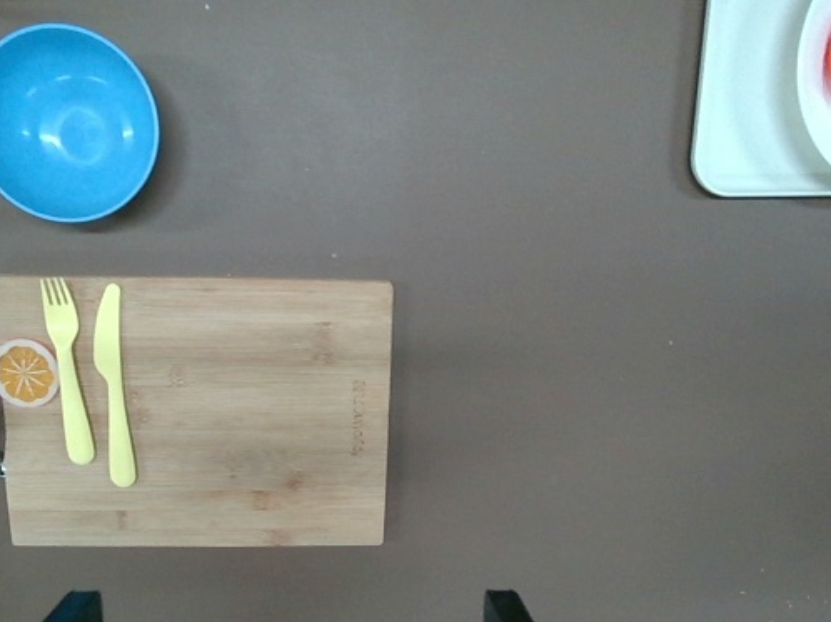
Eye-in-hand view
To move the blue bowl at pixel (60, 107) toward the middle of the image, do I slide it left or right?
right

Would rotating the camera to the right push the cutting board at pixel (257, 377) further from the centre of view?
yes

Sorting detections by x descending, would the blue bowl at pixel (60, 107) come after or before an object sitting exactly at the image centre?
after

